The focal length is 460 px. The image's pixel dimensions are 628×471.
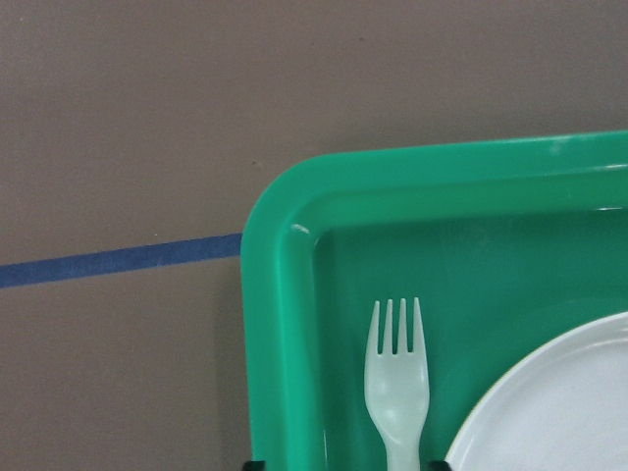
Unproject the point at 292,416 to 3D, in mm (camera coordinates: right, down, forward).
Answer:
(-7, 63, 161)

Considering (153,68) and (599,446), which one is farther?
(153,68)

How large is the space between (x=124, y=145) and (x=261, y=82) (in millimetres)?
67

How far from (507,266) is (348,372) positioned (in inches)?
3.10

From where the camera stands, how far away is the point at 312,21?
0.656 feet

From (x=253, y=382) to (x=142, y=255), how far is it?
7.8 centimetres

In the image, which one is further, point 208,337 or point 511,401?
point 208,337

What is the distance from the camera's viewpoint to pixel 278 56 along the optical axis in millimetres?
200

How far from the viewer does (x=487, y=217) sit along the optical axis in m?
0.188

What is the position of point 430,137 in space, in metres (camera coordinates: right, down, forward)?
(0.050, -0.043, 0.195)

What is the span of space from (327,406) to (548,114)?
154 millimetres

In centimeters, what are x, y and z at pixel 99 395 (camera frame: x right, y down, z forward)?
(-9.2, 6.8, 19.6)

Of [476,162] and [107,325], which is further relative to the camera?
[107,325]

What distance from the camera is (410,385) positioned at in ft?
0.585

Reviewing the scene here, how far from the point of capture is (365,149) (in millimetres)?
196

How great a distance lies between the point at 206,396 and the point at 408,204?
0.382 feet

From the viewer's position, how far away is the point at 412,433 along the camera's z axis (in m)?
0.175

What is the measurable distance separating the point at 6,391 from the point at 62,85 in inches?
5.39

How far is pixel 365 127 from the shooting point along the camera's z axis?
19.7cm

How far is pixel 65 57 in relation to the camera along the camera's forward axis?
0.204 meters

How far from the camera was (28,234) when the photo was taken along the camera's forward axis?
20.1 centimetres
